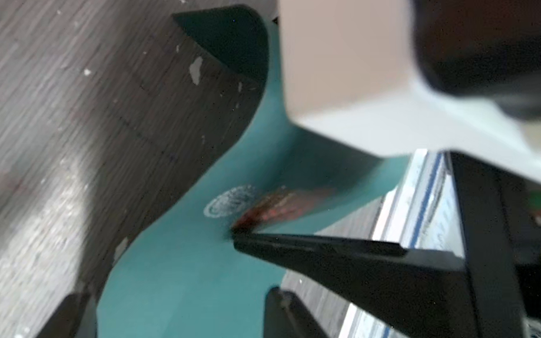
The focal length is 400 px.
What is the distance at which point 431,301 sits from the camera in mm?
118

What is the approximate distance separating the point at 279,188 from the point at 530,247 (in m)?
0.07

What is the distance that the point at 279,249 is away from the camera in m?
0.14

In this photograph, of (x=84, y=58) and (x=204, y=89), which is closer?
(x=84, y=58)

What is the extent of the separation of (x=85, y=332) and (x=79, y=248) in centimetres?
4.8

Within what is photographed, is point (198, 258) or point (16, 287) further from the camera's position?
point (198, 258)

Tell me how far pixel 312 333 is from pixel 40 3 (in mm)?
107

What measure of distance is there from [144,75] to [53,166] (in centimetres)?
4.4

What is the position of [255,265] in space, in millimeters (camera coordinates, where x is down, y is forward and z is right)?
(38, 184, -8)

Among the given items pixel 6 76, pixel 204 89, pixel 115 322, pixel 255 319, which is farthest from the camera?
pixel 255 319

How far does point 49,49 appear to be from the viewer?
10.6 centimetres

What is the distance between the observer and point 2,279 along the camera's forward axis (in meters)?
0.11

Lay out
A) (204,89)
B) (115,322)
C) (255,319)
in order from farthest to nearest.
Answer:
(255,319) > (204,89) > (115,322)

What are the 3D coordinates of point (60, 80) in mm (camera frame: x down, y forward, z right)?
(-25, 111, -65)

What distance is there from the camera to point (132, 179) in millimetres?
140

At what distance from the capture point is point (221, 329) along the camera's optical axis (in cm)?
18.3

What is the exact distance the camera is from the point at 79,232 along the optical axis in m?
0.13

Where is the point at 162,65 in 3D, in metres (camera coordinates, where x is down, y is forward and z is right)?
(-0.037, 0.142, -0.041)

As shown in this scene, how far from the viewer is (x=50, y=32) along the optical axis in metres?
0.10

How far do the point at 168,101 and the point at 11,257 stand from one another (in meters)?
0.07

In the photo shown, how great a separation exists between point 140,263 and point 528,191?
0.11 m

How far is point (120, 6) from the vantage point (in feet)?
0.40

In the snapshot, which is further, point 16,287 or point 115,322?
point 115,322
